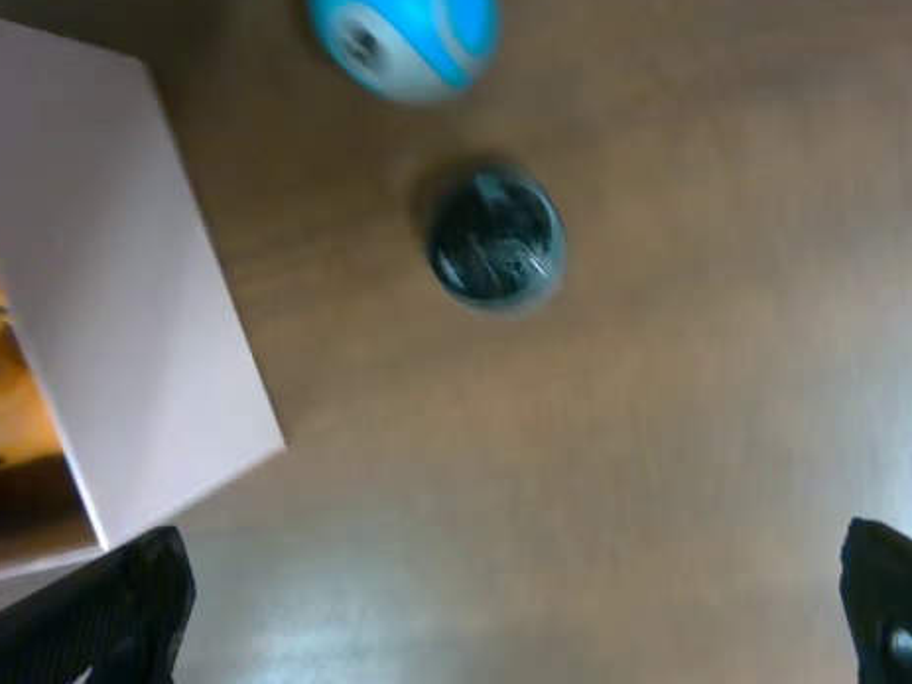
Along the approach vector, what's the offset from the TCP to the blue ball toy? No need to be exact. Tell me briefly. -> Around 15 cm to go.
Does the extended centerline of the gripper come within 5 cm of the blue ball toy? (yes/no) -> no
